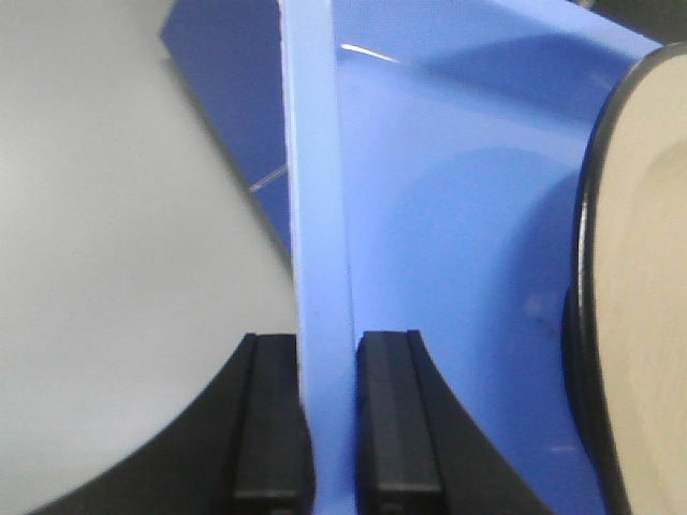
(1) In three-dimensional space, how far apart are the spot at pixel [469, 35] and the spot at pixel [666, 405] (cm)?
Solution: 15.1 centimetres
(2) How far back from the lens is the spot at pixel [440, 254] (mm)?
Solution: 189 millimetres
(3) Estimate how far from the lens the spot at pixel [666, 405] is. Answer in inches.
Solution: 7.1 inches
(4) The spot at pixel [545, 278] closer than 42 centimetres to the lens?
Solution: Yep
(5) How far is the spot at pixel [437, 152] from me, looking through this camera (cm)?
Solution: 20.0 centimetres
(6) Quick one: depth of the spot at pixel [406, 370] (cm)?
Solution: 9.6 centimetres
